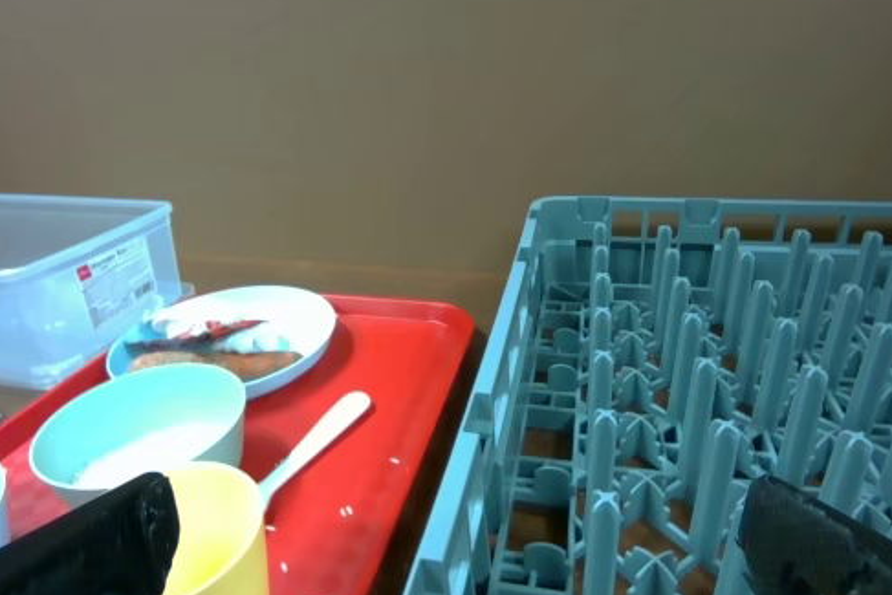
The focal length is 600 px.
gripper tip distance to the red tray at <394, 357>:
16.0 inches
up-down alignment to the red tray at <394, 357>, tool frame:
down: 7.4 inches
